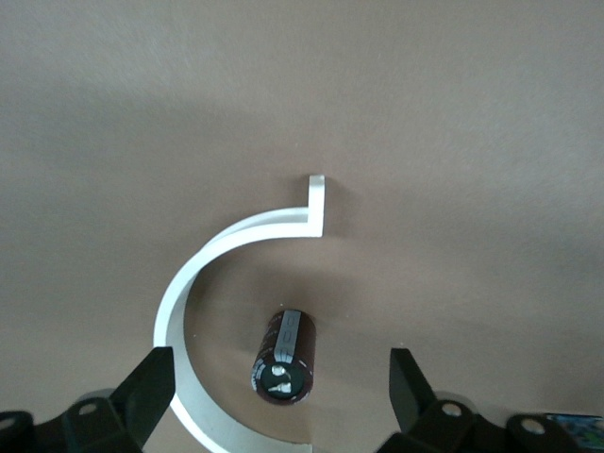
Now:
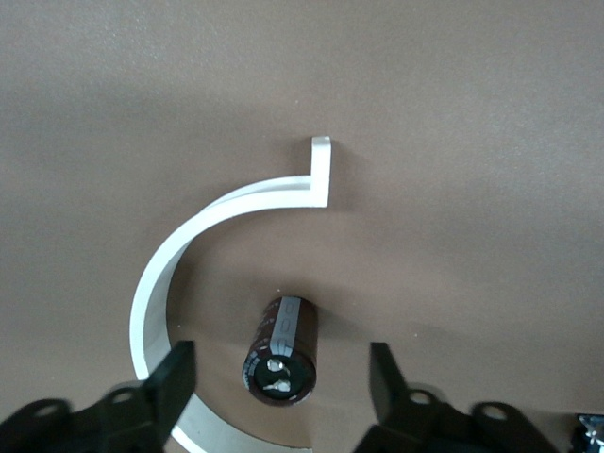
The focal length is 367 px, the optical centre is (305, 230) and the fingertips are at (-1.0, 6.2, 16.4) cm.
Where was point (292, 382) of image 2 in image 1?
[292, 384]
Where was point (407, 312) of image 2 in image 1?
[393, 324]
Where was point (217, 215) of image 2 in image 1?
[227, 245]
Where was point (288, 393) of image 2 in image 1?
[289, 394]
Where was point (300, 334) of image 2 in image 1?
[300, 344]
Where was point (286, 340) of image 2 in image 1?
[287, 349]
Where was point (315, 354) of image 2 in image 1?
[313, 360]
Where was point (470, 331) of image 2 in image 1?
[449, 340]
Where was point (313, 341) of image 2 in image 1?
[311, 349]
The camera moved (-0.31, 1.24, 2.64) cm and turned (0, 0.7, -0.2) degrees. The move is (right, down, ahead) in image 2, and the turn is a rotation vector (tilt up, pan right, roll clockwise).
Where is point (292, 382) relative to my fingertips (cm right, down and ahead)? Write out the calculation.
Same point in image 1: (292, 384)
Lens distortion: small
Without the rotation = (292, 384) rotated by (0, -0.7, 0.2) degrees = (287, 384)
Shift in x = 287 − 292 = -5 px, too small to triangulate
Depth ≈ 14.5 cm
Right of the camera = (x − centre x) × depth / focal length = (292 − 305) × 14.5 / 367 = -0.5 cm
Down from the camera = (y − centre y) × depth / focal length = (382 − 230) × 14.5 / 367 = 6.0 cm
From the fingertips = (right, down, depth) − fingertips = (-0.5, 6.0, 14.5) − (-1.0, 6.2, 16.4) = (0.5, -0.2, -1.9) cm
If I closed now, would that point be between the fingertips? yes
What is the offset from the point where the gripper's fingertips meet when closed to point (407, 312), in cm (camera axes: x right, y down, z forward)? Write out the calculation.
Same point in image 1: (393, 324)
Lens distortion: small
Without the rotation = (393, 324) rotated by (0, -0.7, 0.2) degrees = (388, 324)
Shift in x = 388 − 407 = -19 px
Pixels from centre = 388 − 305 = 83 px
Depth = (focal length × move right − pixels from centre × move ahead) / shift = (367 × (-0.31) − 83 × 2.64) / (-19) = (-113.77 − 219.12) / (-19) = -332.89 / (-19) = 17.5 cm
Right of the camera = (x − centre x) × depth / focal length = (407 − 305) × 17.5 / 367 = 4.9 cm
Down from the camera = (y − centre y) × depth / focal length = (312 − 230) × 17.5 / 367 = 3.9 cm
From the fingertips = (right, down, depth) − fingertips = (4.9, 3.9, 17.5) − (-1.0, 6.2, 16.4) = (5.9, -2.3, 1.1) cm
If I closed now, would that point be between the fingertips? no
